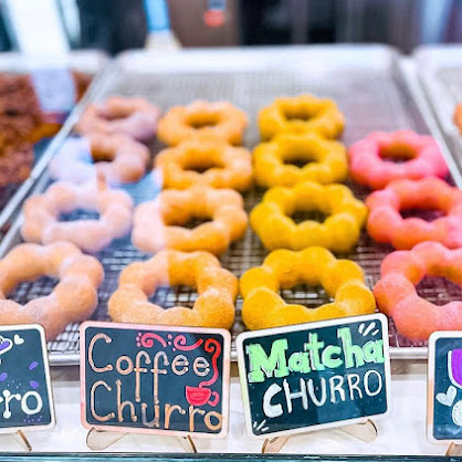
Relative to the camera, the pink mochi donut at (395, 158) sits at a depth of 81.4 cm.
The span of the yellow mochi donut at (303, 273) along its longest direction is 8.7 cm.
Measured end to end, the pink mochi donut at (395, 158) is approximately 8.0 cm.
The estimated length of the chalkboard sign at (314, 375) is 8.8 cm.
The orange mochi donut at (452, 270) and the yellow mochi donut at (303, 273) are 10.8 cm apart.
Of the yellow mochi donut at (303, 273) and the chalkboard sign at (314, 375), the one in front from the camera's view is the chalkboard sign.
